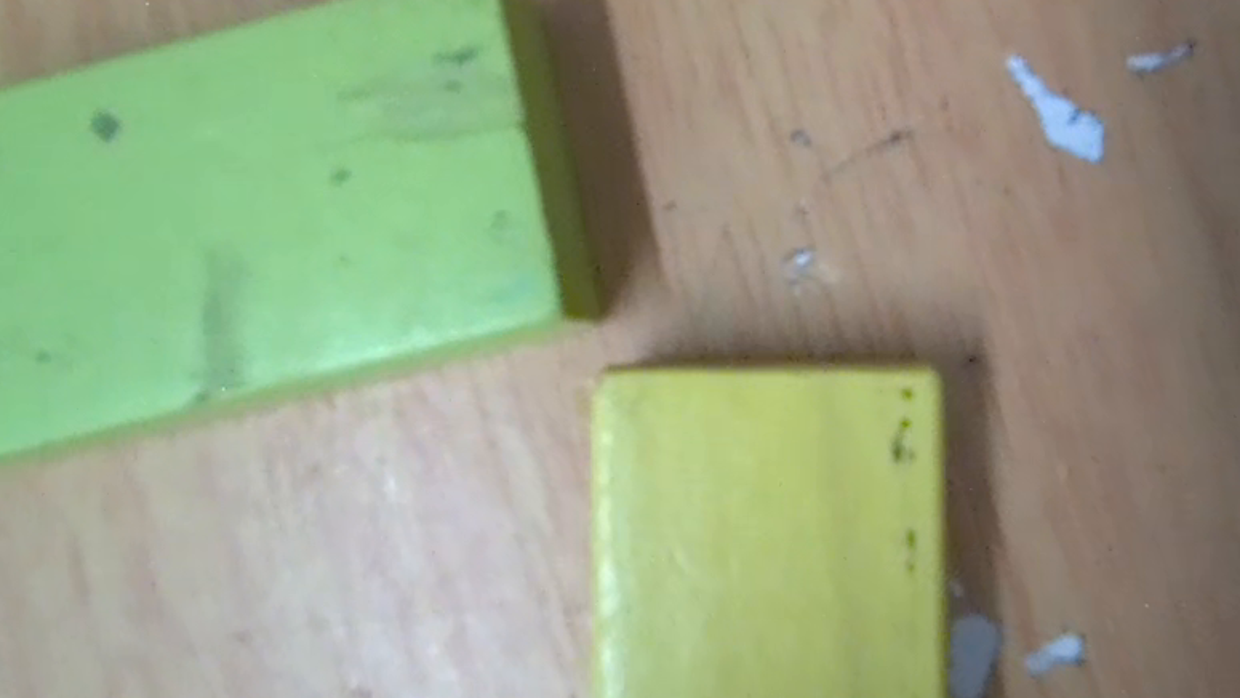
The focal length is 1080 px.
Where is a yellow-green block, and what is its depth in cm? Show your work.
Position in the image: (258, 215)
Edge pixels: (166, 47), (253, 403)
Apparent size = √((253 - 166)² + (403 - 47)²) = 366 px
Physical size ≈ 2.9 cm
Distance from the camera = focal length × physical size / apparent size = 1080 × 2.9 / 366 = 8.6 cm
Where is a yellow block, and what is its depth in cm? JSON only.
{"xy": [770, 481], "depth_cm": 8.6}
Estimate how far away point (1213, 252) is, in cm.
9.6
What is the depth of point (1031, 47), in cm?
9.8
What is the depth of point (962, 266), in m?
0.10
